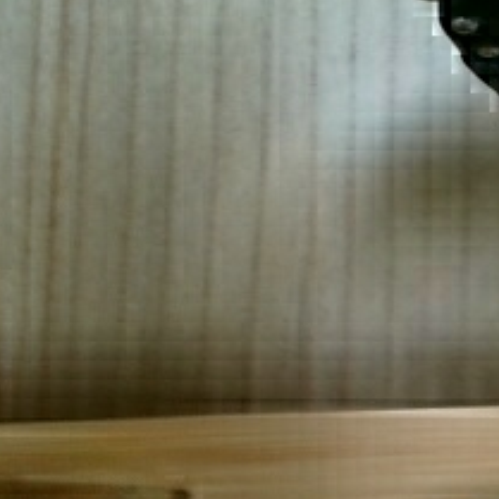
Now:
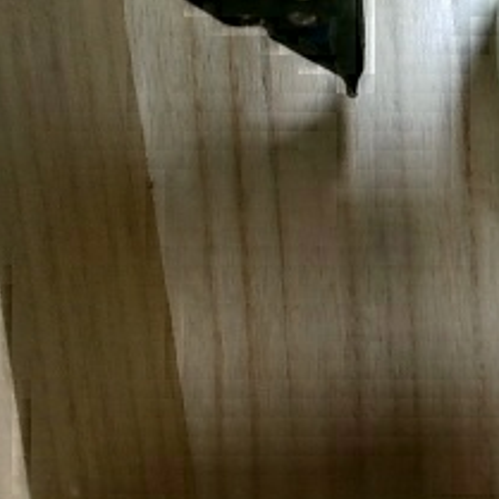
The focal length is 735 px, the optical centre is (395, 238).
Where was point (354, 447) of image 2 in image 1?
[109, 390]
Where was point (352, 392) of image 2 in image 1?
[112, 355]
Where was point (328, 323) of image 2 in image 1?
[102, 309]
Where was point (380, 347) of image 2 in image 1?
[136, 328]
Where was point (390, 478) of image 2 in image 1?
[130, 412]
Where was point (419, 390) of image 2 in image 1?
[157, 358]
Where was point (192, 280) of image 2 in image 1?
[11, 270]
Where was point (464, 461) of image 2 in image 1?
[180, 406]
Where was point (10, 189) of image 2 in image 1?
out of view
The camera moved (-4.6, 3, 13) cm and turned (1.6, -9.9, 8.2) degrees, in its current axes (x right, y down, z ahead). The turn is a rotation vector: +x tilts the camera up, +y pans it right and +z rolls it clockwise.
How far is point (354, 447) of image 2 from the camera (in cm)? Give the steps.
Same point in image 1: (109, 390)
Lens distortion: small
Corrected for the turn = (109, 390) rotated by (-1.6, 9.9, -8.2) degrees = (270, 433)
Disparity in x = 270 - 354 = -84 px
Pixels from centre = 270 - 395 = -125 px
Depth = (focal length * move right - pixels from centre * move ahead) / disparity = (735 * (-4.6) - (-125) * 13) / (-84) = (-3381 - (-1625)) / (-84) = -1756 / (-84) = 20.9 cm
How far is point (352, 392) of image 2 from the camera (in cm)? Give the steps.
Same point in image 1: (112, 355)
Lens distortion: small
Corrected for the turn = (112, 355) rotated by (-1.6, 9.9, -8.2) degrees = (268, 399)
Disparity in x = 268 - 352 = -84 px
Pixels from centre = 268 - 395 = -127 px
Depth = (focal length * move right - pixels from centre * move ahead) / disparity = (735 * (-4.6) - (-127) * 13) / (-84) = (-3381 - (-1651)) / (-84) = -1730 / (-84) = 20.6 cm
